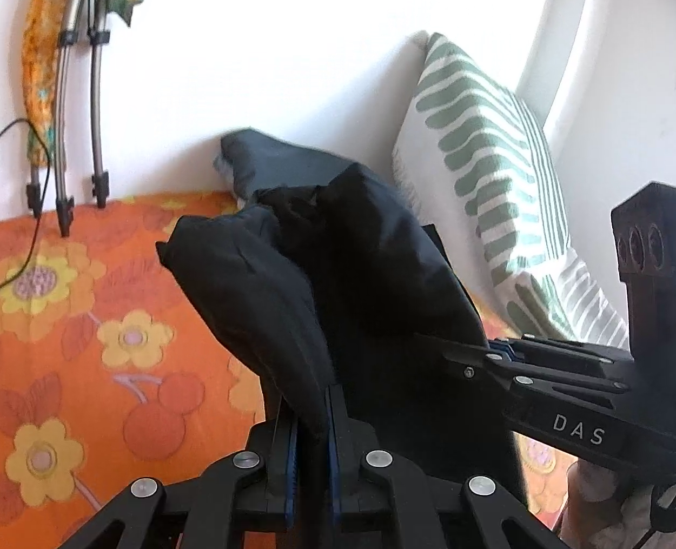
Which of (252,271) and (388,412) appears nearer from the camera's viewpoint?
(252,271)

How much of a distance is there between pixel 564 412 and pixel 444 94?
22.27 inches

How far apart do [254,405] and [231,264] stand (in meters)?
0.16

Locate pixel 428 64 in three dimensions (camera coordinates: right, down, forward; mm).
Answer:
(172, -388, 513)

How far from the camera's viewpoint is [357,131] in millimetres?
576

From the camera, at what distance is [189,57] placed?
1.102 feet

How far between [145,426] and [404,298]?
17.7cm

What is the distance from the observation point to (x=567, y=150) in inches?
37.25

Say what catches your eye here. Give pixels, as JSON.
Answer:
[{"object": "orange flowered bed", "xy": [21, 359]}]

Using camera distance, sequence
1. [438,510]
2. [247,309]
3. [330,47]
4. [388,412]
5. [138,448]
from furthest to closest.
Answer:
[330,47], [138,448], [388,412], [247,309], [438,510]

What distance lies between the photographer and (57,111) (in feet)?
0.74

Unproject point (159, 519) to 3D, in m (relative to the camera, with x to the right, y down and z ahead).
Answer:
(-0.038, 0.052, 0.050)

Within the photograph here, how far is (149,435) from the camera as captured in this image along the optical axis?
0.554 feet

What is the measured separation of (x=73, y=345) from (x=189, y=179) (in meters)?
0.32

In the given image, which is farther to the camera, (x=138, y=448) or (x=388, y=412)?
(x=138, y=448)

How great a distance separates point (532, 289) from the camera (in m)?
0.46

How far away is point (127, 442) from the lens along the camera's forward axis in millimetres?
158

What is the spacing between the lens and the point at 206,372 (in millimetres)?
226
